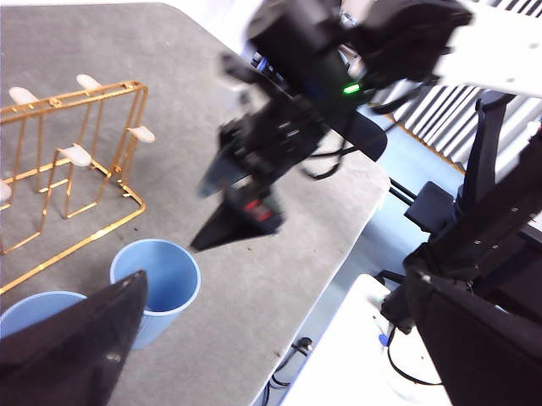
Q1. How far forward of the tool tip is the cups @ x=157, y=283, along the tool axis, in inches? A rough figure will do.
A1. 10 inches.

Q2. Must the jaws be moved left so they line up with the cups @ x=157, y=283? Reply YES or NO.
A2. YES

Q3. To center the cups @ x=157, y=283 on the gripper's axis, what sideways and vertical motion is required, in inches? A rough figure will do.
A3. 5 inches left, 6 inches down.

